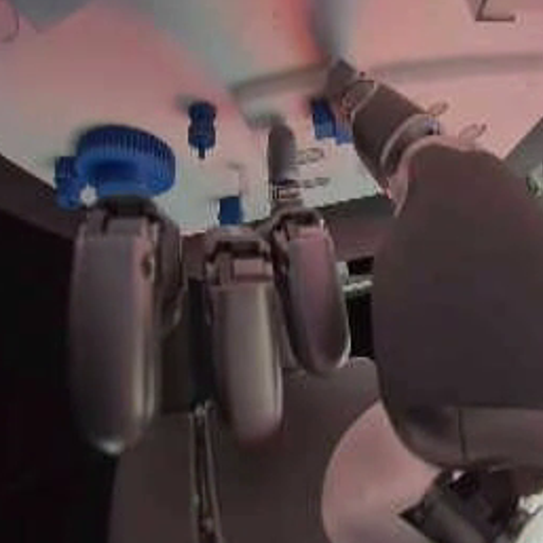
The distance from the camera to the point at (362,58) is 108 millimetres.
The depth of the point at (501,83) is 106 millimetres.
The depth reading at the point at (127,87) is 116 millimetres.
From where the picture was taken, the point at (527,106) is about 128 millimetres away.
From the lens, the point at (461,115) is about 135 millimetres away.
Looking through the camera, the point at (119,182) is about 149 millimetres away.
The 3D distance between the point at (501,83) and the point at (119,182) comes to 222 millimetres.
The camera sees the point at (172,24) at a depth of 89 millimetres.
